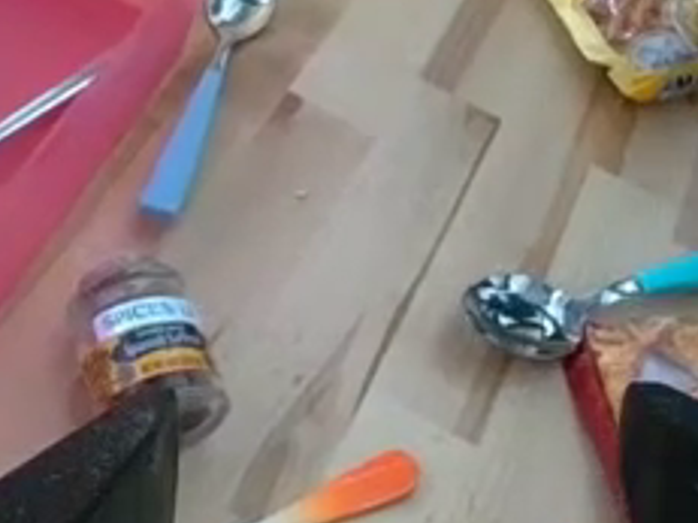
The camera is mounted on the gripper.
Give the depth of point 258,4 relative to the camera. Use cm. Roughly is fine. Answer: 43 cm
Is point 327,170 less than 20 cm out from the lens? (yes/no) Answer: No
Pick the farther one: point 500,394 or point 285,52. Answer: Point 285,52
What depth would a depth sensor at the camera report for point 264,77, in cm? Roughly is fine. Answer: 42 cm
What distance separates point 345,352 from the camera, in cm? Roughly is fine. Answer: 36 cm
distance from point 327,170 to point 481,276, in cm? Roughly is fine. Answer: 8 cm
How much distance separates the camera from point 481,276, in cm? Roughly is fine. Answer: 39 cm
